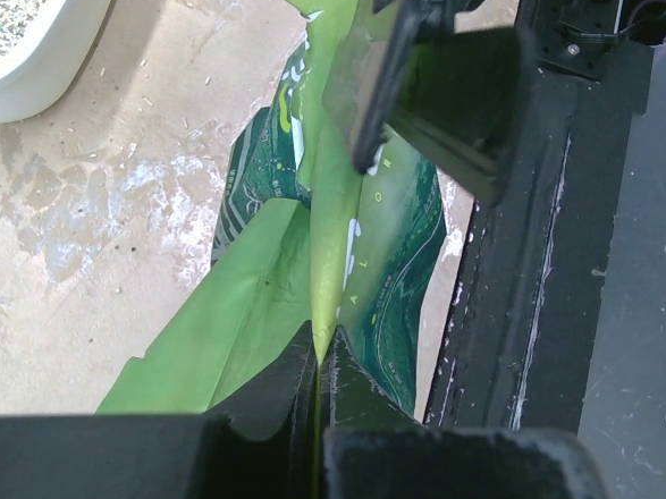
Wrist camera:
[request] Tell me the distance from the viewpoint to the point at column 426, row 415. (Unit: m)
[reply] The point at column 426, row 415 sits about 0.303 metres away.
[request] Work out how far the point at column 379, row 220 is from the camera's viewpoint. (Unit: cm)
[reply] It's 16.6 centimetres away.
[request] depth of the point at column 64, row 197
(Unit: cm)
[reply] The depth is 30.7 centimetres.
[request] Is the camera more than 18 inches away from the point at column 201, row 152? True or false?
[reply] False
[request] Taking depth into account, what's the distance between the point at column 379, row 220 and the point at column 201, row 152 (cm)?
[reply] approx 20.2 centimetres
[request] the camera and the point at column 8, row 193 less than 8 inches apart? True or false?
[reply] False
